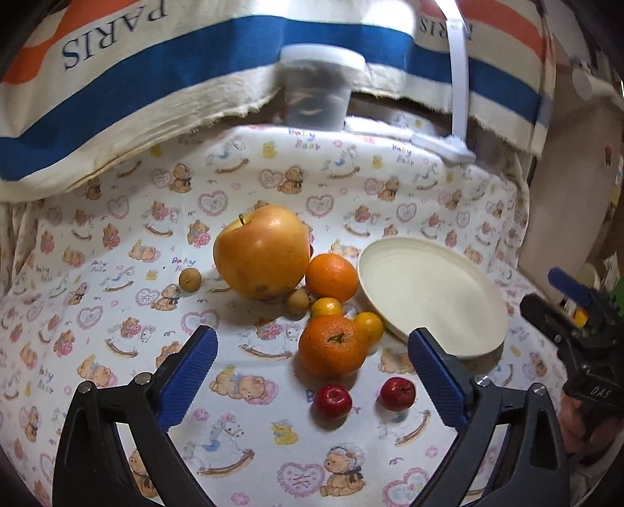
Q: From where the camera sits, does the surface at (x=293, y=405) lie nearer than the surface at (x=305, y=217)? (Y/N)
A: Y
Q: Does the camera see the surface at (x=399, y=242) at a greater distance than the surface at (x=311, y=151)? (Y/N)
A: Y
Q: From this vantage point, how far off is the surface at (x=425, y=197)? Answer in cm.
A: 32.1
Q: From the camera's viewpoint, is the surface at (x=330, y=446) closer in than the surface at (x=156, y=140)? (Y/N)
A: Y
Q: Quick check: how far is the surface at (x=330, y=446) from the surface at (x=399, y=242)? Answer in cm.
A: 26.9
